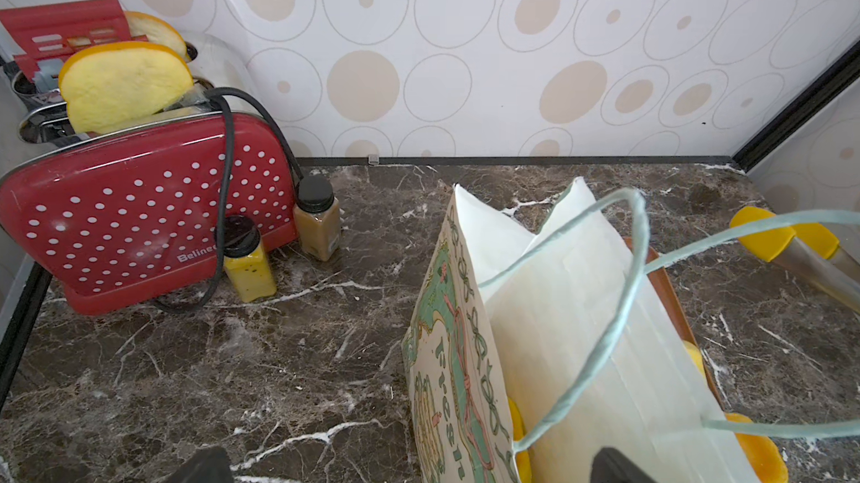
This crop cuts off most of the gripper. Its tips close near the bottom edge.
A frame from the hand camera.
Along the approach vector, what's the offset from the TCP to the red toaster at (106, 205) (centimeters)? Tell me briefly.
25.0 centimetres.
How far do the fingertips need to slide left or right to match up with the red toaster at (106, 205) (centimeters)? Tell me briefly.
It's 26.4 centimetres left.
